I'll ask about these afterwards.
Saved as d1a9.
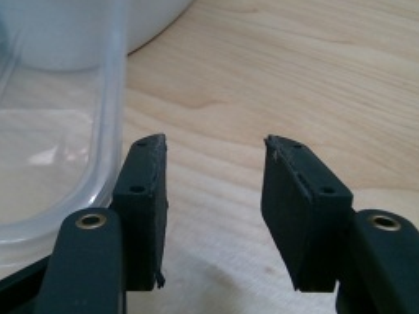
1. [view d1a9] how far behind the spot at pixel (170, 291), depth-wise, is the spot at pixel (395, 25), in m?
Roughly 0.129 m
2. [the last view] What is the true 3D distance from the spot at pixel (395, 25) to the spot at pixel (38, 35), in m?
Roughly 0.229 m
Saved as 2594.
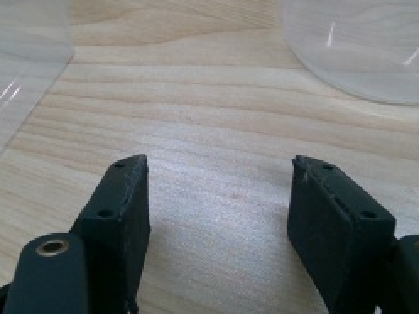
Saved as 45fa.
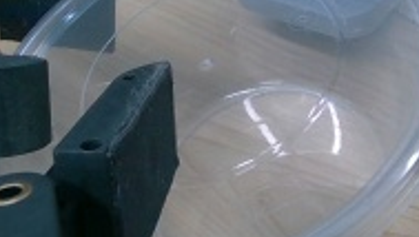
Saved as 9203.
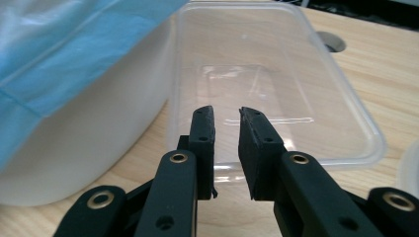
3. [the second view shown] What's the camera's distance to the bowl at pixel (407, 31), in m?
Roughly 0.154 m
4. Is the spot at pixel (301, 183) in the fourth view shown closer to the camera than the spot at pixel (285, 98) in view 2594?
Yes
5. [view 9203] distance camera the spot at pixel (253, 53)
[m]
Roughly 0.259 m
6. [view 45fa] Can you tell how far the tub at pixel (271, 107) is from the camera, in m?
Roughly 0.185 m
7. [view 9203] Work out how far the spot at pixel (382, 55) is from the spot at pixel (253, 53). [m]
Roughly 0.163 m
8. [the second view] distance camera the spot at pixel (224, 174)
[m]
Roughly 0.121 m
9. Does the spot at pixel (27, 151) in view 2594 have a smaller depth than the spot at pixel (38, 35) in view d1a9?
Yes
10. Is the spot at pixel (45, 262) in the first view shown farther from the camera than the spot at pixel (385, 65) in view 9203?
No
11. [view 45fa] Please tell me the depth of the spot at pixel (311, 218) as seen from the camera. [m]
Roughly 0.156 m
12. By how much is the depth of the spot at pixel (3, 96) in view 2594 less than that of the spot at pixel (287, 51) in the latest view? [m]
0.121 m
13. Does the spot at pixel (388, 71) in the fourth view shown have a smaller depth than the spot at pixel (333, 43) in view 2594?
No
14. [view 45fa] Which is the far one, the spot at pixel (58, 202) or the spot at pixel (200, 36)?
The spot at pixel (200, 36)
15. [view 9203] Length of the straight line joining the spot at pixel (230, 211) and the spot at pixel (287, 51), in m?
Roughly 0.202 m
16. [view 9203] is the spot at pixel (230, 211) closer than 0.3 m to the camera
Yes
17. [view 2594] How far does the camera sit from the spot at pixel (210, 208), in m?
Roughly 0.115 m
